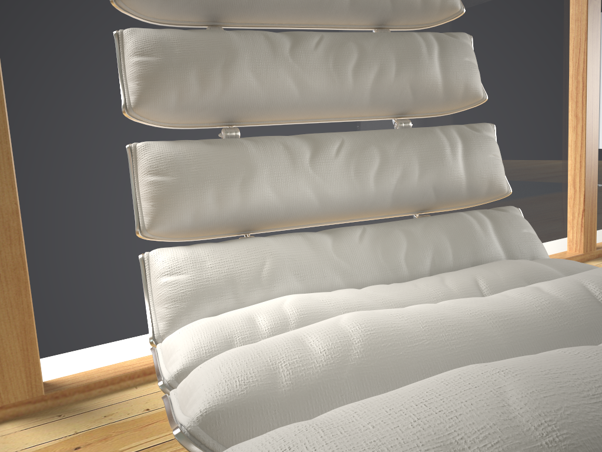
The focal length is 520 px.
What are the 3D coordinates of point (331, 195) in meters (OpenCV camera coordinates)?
(0.04, -0.02, 0.70)

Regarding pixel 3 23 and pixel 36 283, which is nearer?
pixel 3 23

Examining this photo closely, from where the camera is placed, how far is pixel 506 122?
1.68 metres

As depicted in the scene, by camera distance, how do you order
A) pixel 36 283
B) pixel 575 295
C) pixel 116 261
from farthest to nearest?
pixel 116 261 > pixel 36 283 > pixel 575 295

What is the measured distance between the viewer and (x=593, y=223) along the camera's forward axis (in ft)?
6.36

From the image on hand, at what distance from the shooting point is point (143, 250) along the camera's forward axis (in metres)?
1.14

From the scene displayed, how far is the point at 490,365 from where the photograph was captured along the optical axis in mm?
257

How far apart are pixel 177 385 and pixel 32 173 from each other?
2.45 ft

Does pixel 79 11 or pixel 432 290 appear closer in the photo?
pixel 432 290

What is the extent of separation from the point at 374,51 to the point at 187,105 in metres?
0.28

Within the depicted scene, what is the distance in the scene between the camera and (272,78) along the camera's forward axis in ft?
2.31

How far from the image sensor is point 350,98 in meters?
0.76

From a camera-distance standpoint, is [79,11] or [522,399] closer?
[522,399]

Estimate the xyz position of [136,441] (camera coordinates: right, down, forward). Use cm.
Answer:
(-29, 41, 92)

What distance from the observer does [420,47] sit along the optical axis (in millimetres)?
780

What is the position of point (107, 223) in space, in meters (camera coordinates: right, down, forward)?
(-0.41, 0.03, 1.10)

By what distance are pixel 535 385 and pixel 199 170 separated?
1.60ft

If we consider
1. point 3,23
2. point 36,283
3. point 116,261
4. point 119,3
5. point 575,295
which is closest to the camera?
point 575,295

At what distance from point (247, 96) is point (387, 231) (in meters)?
0.26

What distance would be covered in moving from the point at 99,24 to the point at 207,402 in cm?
96

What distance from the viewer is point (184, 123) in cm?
72

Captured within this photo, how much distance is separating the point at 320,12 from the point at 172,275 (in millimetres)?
469

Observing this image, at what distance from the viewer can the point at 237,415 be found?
312mm
